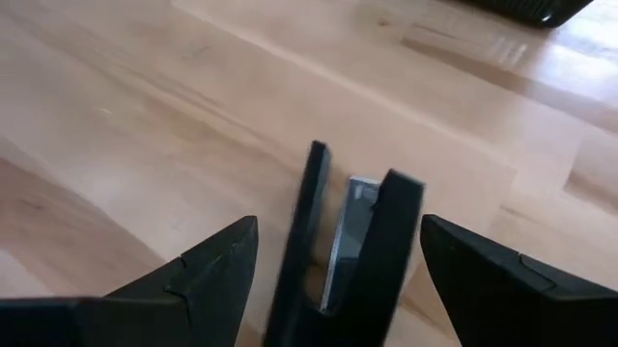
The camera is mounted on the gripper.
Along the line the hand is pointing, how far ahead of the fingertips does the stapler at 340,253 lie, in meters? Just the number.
0.016

